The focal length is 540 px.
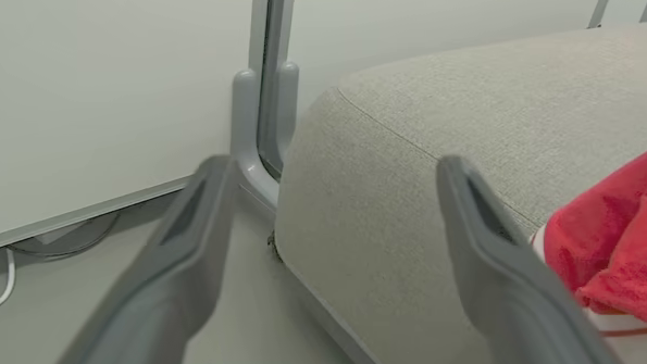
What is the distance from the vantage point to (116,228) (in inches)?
32.90

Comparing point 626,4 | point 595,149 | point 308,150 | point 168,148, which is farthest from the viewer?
point 626,4

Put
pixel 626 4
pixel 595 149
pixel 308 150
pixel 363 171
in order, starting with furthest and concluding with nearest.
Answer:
pixel 626 4 > pixel 308 150 > pixel 363 171 > pixel 595 149

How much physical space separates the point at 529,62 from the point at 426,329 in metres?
0.34

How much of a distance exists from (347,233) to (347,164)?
0.07 metres

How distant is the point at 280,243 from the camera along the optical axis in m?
0.65

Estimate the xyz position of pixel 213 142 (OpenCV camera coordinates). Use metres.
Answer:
(-0.167, -0.062, 0.828)

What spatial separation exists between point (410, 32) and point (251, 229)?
47.0 cm

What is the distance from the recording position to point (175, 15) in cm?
67.7

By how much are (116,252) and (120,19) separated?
0.34 m

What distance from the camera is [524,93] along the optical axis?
1.684ft

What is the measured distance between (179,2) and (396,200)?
405 mm

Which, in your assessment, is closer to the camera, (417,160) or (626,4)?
(417,160)

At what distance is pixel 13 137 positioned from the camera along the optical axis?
2.067 ft

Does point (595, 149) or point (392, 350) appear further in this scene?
point (392, 350)

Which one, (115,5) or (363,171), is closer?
(363,171)

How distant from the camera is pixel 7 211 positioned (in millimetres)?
674

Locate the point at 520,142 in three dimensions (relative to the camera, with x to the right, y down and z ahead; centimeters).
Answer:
(16.7, -3.3, 44.0)

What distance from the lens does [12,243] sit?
76.7cm

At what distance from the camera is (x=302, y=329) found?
0.71m

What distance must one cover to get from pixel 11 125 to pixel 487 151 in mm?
529

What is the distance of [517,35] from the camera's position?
1.23 meters

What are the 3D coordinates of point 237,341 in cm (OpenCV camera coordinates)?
(-10.5, 19.8, 68.9)
